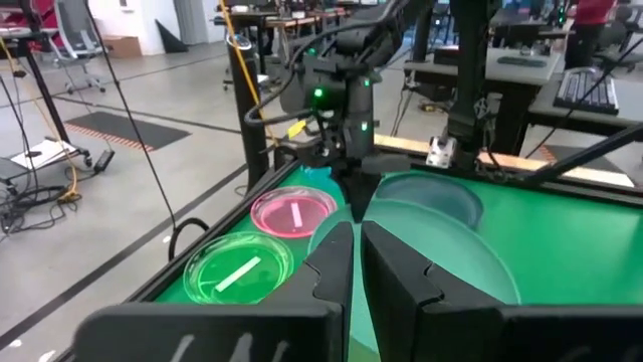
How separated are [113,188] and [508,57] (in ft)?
8.132

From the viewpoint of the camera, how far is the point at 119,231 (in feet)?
6.154

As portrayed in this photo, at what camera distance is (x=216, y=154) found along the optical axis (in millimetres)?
2701

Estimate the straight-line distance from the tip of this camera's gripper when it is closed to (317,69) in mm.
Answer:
322

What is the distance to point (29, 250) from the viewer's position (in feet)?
5.725

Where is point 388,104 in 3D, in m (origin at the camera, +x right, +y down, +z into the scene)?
(0.734, -0.916, 3.722)

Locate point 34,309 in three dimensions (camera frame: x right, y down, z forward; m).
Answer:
(-1.286, 0.555, 1.432)

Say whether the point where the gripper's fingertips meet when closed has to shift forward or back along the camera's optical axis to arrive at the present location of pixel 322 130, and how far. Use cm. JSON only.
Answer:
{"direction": "forward", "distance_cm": 30.7}

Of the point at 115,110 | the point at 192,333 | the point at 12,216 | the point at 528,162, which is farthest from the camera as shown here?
the point at 115,110

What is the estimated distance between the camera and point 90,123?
328.7 centimetres

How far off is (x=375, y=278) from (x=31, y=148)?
10.562 ft

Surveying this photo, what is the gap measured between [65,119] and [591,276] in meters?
4.330

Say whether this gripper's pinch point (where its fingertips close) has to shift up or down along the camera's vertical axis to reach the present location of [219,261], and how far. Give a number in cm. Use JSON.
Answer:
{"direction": "down", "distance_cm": 10.0}

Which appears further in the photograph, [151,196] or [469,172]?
[151,196]

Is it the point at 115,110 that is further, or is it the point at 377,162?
the point at 115,110

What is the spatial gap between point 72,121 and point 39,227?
1.915 meters

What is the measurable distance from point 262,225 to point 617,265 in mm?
561

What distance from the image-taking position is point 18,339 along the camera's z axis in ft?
4.296

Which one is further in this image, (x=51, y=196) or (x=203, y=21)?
(x=203, y=21)

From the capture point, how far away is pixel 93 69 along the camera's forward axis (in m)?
4.638

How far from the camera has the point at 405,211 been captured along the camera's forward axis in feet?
1.600

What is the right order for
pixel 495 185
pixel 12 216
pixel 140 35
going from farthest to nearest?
1. pixel 140 35
2. pixel 12 216
3. pixel 495 185

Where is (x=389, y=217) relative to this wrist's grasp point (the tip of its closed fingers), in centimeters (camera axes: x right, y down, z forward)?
(8.6, 3.0, 37.2)

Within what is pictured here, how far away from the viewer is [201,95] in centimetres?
409.9

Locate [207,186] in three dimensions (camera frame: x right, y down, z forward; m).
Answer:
(-0.819, 0.016, 2.283)

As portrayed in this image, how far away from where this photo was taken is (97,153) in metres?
2.714

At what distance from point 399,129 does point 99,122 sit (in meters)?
3.049
